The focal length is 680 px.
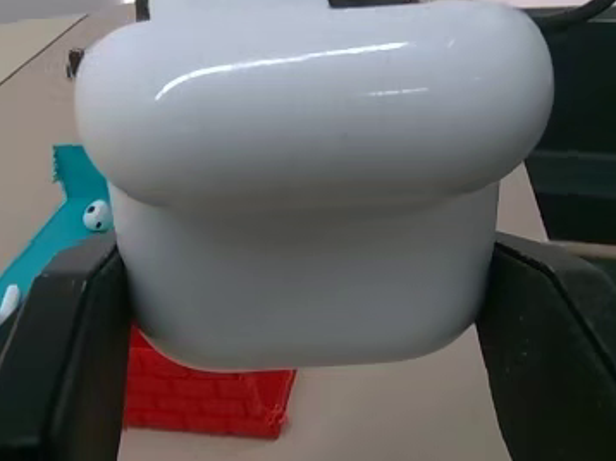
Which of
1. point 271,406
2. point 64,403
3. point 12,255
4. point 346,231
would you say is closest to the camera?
point 64,403

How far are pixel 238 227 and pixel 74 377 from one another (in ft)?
0.089

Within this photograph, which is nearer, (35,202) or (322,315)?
(322,315)

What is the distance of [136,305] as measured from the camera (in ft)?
0.294

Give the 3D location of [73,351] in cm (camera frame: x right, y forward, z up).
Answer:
(-2.3, 6.6, -1.2)

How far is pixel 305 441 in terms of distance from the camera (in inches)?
7.80

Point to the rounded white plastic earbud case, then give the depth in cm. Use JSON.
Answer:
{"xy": [314, 190], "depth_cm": 7.3}

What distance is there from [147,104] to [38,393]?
3.0cm

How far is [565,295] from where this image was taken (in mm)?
77

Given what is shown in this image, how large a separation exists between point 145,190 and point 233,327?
0.026m

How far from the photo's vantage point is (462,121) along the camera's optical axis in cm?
7.0

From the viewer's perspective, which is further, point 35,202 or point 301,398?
point 35,202

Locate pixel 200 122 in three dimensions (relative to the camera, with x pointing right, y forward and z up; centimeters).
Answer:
(-1.1, 6.7, 1.1)

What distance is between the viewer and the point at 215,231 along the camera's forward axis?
8.2cm

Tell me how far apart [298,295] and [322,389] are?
0.436 ft

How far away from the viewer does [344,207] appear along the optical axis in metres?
0.081

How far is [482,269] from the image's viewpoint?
0.089 m

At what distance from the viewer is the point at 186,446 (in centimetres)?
20.2
